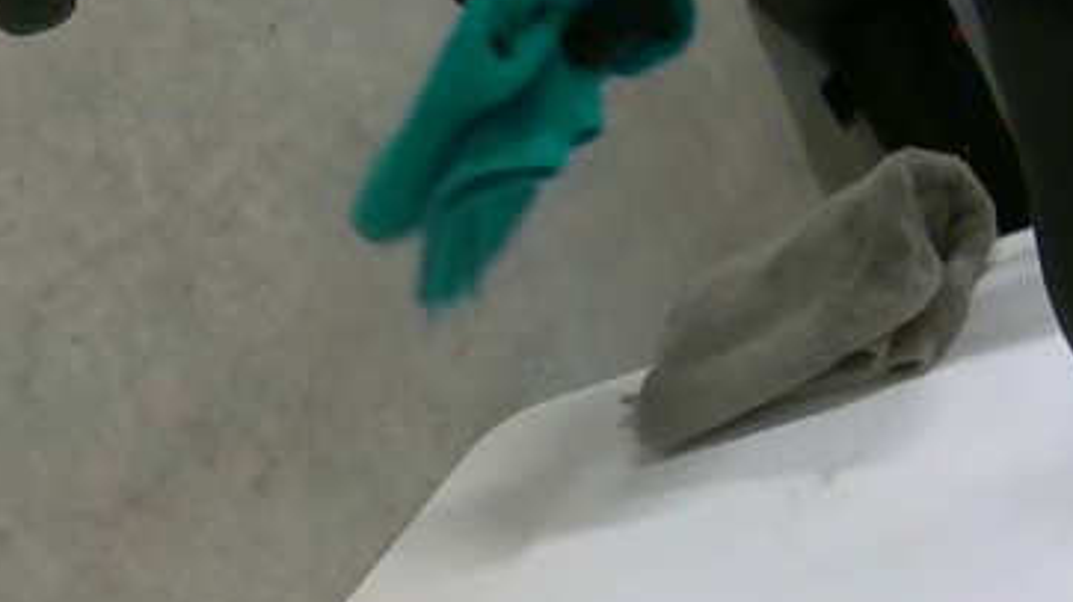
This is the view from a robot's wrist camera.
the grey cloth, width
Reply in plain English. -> Just about 9.2 centimeters.
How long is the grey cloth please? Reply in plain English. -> I'd guess 24.5 centimeters.
